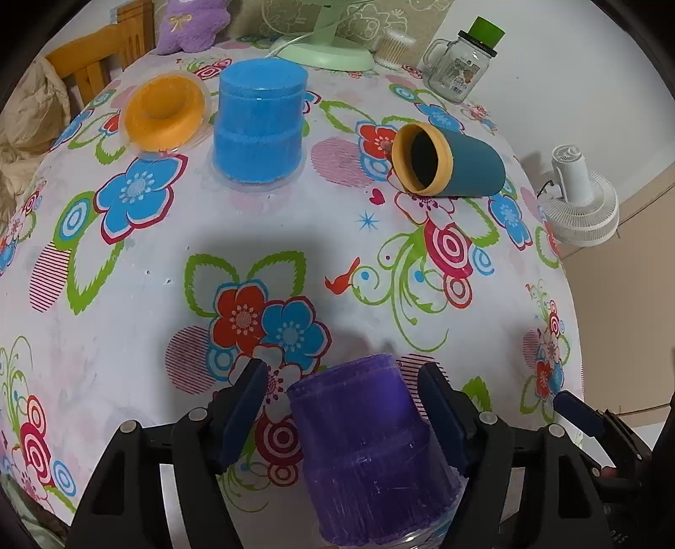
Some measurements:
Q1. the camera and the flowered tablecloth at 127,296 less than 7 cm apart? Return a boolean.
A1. False

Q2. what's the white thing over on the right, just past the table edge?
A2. a small white fan

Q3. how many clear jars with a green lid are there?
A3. just one

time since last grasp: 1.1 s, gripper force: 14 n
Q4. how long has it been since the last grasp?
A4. 1.1 s

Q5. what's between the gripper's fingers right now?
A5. a purple cup-shaped object is between the fingers.

